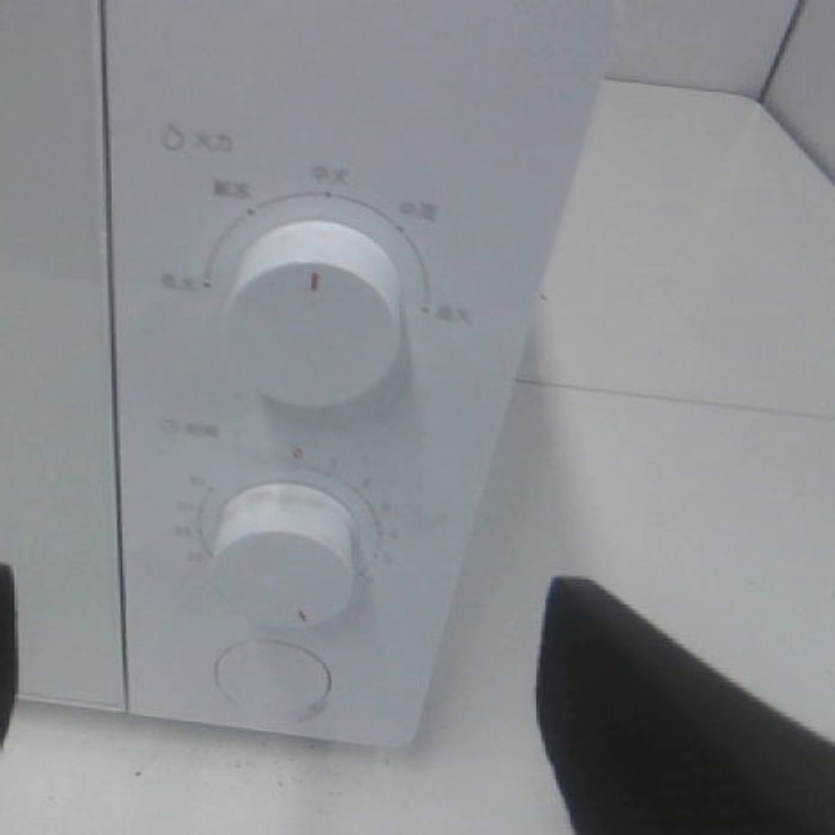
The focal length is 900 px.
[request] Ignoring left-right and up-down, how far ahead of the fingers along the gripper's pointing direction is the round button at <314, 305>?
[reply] 7.2 cm.
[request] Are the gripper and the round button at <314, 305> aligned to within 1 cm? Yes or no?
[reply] No.
